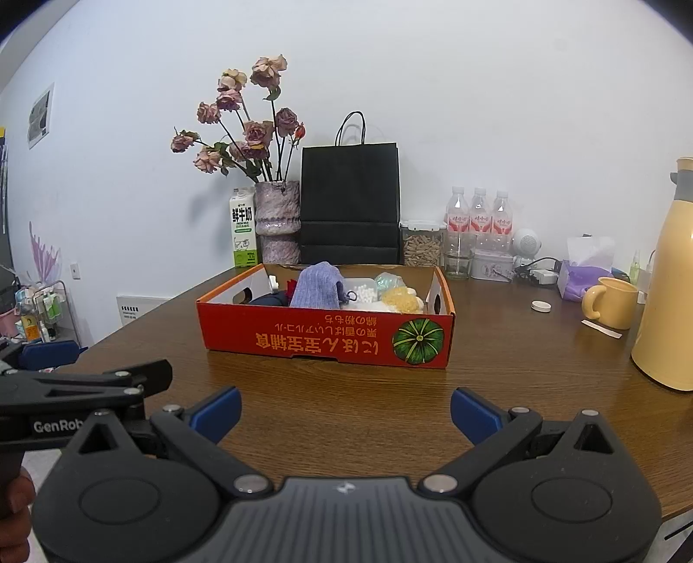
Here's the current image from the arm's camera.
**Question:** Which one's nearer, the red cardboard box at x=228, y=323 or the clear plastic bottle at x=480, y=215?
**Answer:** That would be the red cardboard box.

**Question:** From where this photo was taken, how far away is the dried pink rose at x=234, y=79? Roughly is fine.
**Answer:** About 60 centimeters from the camera.

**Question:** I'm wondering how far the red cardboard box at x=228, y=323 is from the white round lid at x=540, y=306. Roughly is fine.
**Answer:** Somewhere around 54 centimeters.

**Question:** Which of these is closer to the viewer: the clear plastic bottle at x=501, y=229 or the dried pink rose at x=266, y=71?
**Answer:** The dried pink rose is in front.

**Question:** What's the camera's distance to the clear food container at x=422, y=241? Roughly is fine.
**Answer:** I'd say 76 centimeters.

